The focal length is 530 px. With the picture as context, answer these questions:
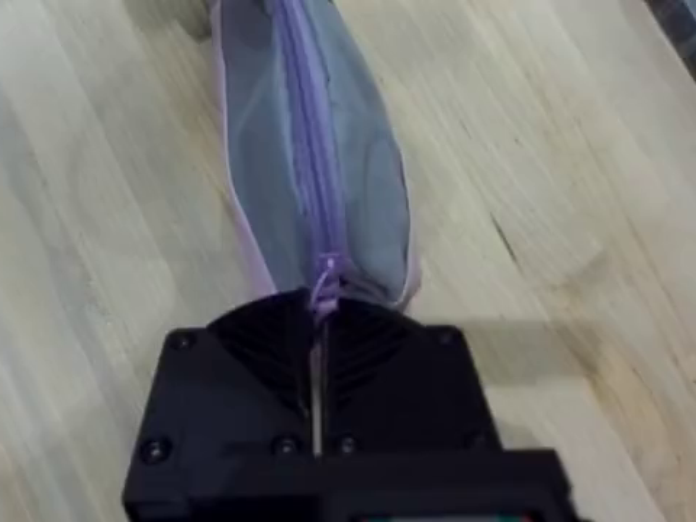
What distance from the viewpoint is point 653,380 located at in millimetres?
304

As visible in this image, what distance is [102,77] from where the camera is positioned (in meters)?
0.320

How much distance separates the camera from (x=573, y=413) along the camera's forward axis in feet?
0.992

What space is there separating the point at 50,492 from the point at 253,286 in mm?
168

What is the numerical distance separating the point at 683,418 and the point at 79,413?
340mm

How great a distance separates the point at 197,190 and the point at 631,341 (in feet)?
0.860

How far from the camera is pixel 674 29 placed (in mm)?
313

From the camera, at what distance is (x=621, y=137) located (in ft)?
1.037

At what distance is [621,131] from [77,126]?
1.066 feet

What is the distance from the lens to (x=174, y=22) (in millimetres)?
323

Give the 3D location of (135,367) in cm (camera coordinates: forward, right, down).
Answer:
(30.5, -12.5, 6.3)

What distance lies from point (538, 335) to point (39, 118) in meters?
0.326

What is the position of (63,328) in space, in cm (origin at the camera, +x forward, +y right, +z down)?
(30.7, -17.1, 4.1)

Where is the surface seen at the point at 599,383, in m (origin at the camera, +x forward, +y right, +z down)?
(0.304, 0.138, 0.068)

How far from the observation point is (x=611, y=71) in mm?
319

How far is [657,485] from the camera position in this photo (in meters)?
0.299

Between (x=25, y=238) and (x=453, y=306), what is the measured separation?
26.0cm

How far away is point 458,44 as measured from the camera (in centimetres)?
32.1
